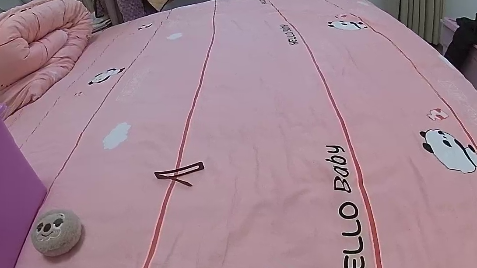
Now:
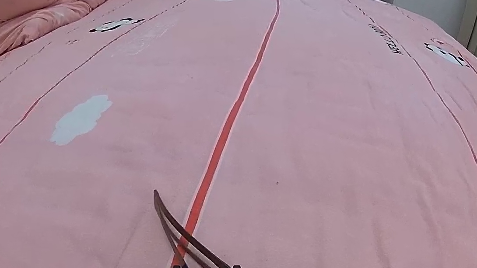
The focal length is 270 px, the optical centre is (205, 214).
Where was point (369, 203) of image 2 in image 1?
[249, 131]
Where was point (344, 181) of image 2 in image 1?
[237, 127]
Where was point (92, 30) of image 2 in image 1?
[90, 83]
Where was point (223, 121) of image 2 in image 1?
[185, 120]
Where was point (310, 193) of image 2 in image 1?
[222, 135]
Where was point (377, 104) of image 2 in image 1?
[263, 88]
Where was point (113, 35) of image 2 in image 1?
[109, 85]
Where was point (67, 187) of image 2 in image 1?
[125, 161]
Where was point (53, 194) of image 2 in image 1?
[119, 165]
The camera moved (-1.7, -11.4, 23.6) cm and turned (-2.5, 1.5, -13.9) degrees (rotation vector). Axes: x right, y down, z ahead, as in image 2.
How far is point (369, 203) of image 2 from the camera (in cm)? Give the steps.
Same point in image 1: (249, 131)
Lens distortion: too large to triangulate
Depth by eye ≈ 14.4 cm
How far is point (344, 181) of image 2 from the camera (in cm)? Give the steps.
Same point in image 1: (237, 127)
Lens distortion: too large to triangulate
Depth by eye ≈ 15.5 cm
